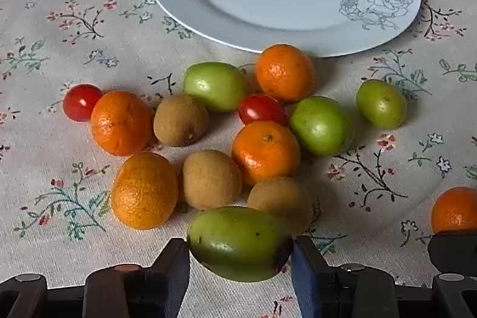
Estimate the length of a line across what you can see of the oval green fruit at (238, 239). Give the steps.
True size ≈ 2.4 cm
Endpoints: (228, 279), (248, 207)
Size in the image = √((248 − 228)² + (279 − 207)²) = 75 px
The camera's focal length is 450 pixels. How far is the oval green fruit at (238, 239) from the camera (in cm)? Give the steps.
Distance from the camera = focal length × true size / size in the image = 450 × 2.4 / 75 = 14.4 cm
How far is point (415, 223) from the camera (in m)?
0.205
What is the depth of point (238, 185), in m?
0.200
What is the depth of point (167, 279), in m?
0.107
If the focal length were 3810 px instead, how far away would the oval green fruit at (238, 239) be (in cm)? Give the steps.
Distance from the camera = focal length × true size / size in the image = 3810 × 2.4 / 75 = 121.9 cm
